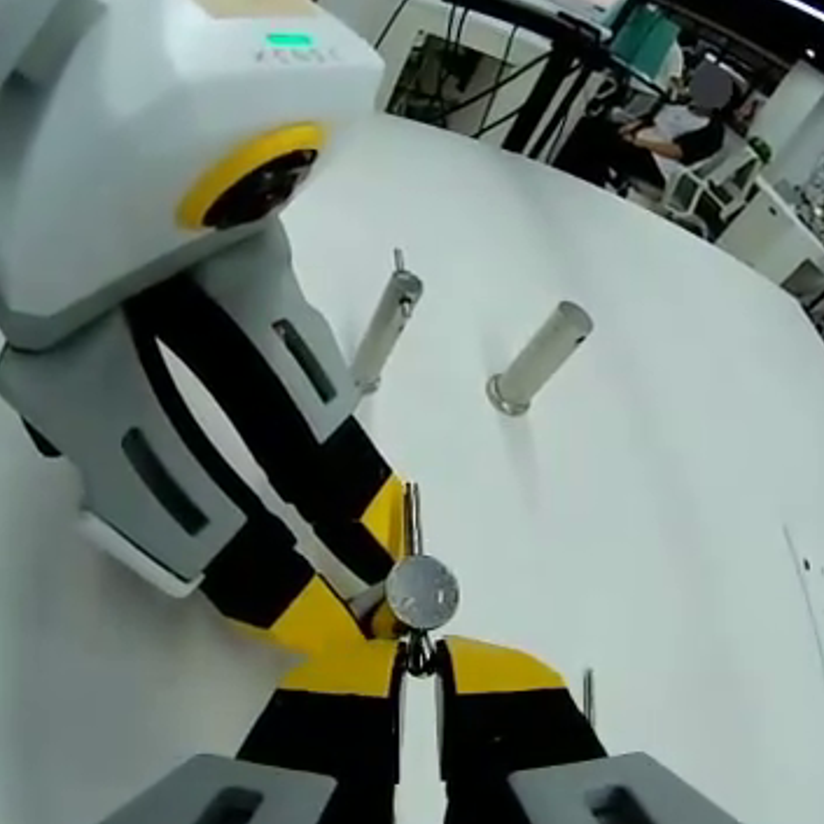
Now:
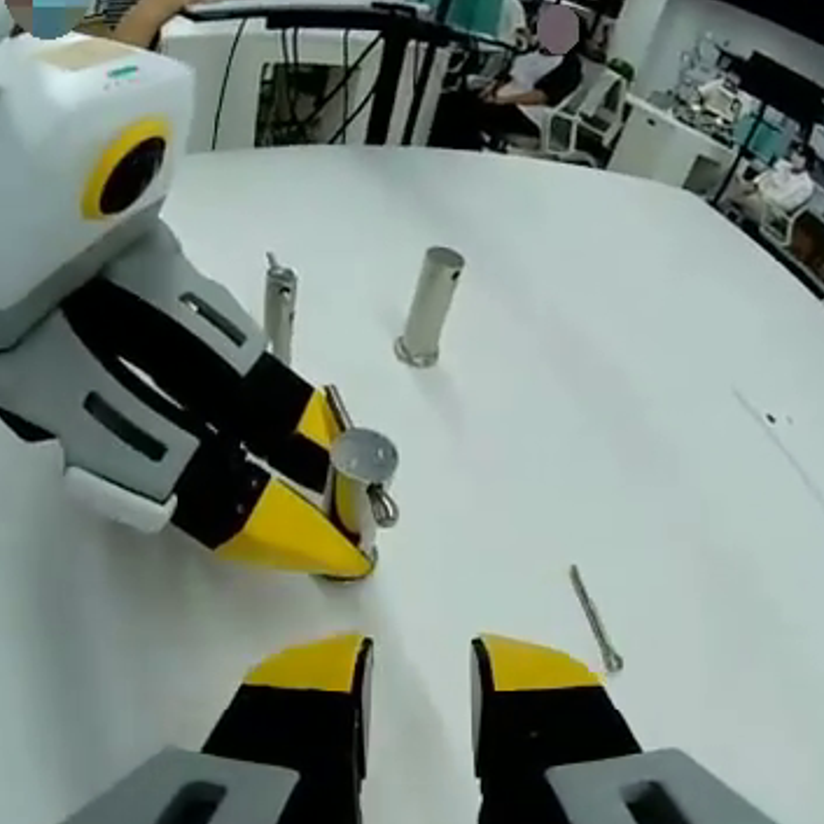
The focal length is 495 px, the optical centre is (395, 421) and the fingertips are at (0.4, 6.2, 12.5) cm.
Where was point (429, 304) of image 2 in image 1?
[541, 355]
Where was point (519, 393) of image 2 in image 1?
[596, 474]
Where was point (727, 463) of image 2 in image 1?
[755, 601]
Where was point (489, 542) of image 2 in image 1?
[523, 624]
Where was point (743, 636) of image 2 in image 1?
[711, 773]
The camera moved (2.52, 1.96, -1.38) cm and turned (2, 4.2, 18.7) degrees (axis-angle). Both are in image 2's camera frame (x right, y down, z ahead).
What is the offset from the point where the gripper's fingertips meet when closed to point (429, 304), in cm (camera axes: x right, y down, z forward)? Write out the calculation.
Match in image 1: (541, 355)
Lens distortion: too large to triangulate
Estimated depth ≈ 24.3 cm
Right of the camera ≈ 1.7 cm
Down from the camera ≈ -5.9 cm
From the fingertips = (right, down, depth) - fingertips = (1.7, -5.9, 24.3) - (0.4, 6.2, 12.5) = (1.3, -12.1, 11.8) cm
Would closing now pinch that exact spot? no
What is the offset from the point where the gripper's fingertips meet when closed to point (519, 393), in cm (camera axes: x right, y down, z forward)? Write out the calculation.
Match in image 1: (596, 474)
Lens distortion: too large to triangulate
Estimated depth ≈ 27.3 cm
Right of the camera ≈ 7.0 cm
Down from the camera ≈ -1.6 cm
From the fingertips = (right, down, depth) - fingertips = (7.0, -1.6, 27.3) - (0.4, 6.2, 12.5) = (6.6, -7.8, 14.8) cm
Would closing now pinch that exact spot? no
